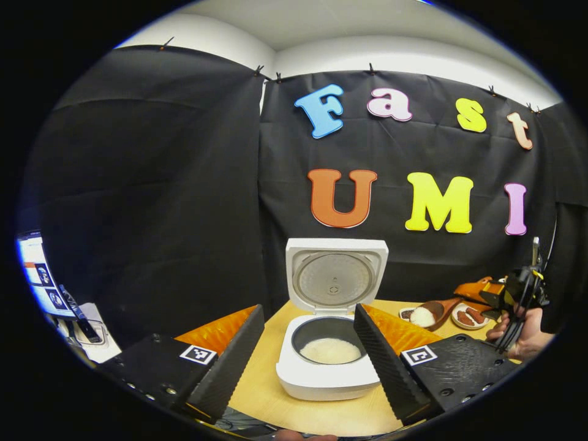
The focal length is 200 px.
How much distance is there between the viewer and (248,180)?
892 mm

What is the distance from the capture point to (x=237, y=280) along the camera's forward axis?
848 mm

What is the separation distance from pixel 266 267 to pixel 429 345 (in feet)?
3.194

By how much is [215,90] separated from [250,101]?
0.727 feet

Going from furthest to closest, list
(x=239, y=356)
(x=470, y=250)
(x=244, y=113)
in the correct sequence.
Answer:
(x=244, y=113), (x=470, y=250), (x=239, y=356)

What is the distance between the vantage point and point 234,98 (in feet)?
2.528

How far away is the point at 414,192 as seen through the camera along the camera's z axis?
2.341ft

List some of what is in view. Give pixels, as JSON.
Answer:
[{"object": "rice cooker", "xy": [327, 361]}, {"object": "wooden spoon", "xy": [434, 307]}]

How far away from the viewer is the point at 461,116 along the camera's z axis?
0.556 meters

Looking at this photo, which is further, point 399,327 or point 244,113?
point 244,113

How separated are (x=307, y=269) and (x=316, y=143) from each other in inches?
27.27

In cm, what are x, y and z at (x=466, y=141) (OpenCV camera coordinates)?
(79.8, -43.7, 57.9)

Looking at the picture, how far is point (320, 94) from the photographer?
82.3 centimetres

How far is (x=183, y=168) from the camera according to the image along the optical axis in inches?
25.79

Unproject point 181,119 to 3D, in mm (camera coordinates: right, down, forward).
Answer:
(-476, -464, 601)

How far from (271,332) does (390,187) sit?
77.6cm

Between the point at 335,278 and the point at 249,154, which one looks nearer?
the point at 335,278

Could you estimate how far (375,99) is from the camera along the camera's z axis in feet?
2.351
